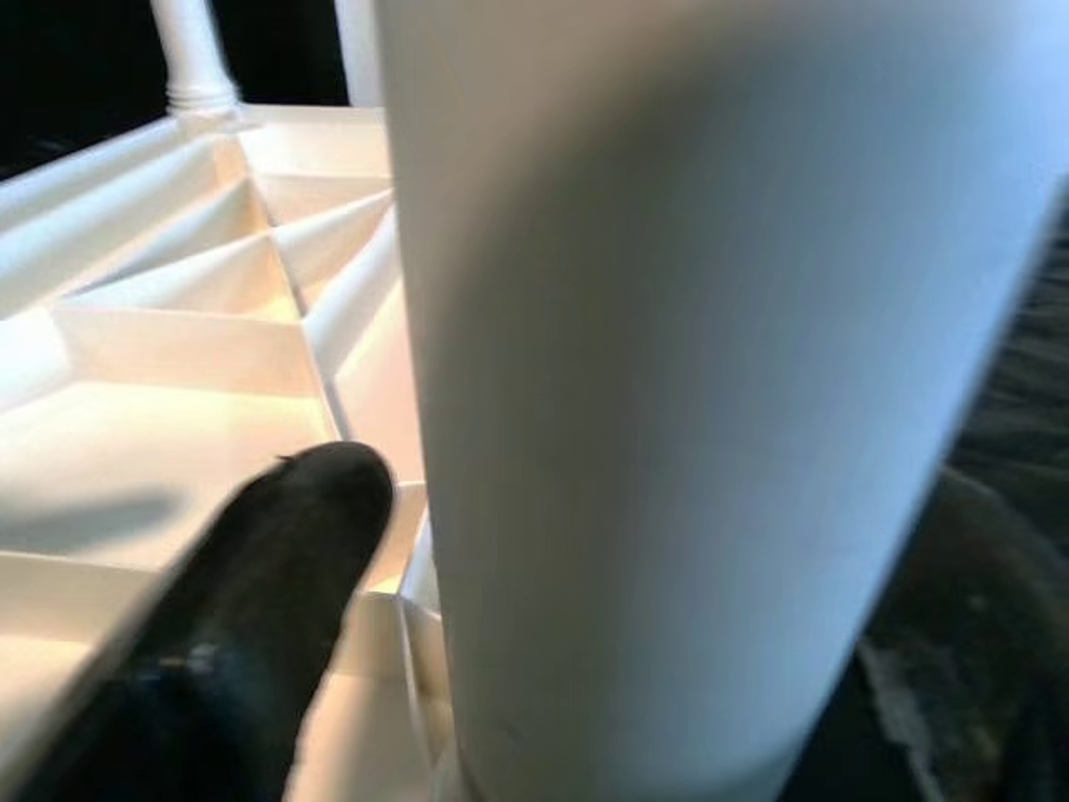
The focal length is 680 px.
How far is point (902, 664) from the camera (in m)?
0.07
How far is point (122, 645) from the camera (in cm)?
5.8
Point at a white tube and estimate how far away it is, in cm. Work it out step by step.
Location: (197, 82)
Edges: (166, 60), (219, 50)
Span in the image = √((219 - 166)² + (60 - 50)²) = 54 px
True span ≈ 3.4 cm
Distance from the camera = focal length · true span / span in the image = 680 · 3.4 / 54 = 42.8 cm
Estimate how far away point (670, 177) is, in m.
0.04
